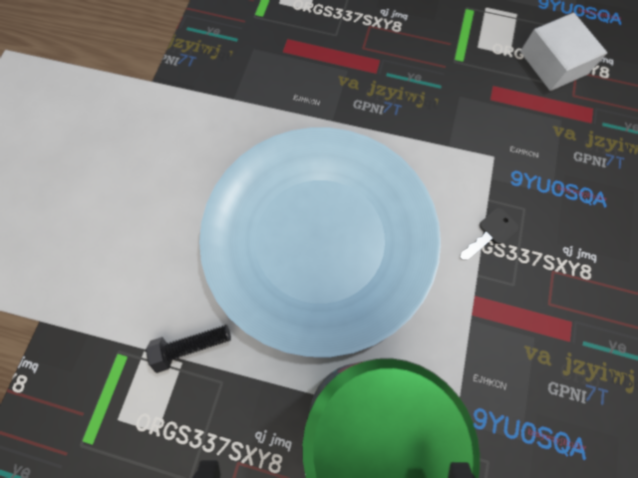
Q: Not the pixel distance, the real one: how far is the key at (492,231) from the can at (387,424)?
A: 19.2 cm
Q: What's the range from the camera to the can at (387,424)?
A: 15.6 cm
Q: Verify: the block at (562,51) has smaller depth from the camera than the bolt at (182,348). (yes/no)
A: no
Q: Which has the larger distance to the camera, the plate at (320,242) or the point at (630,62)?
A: the point at (630,62)
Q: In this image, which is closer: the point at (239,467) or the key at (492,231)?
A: the point at (239,467)
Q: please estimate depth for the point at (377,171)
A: 30.8 cm
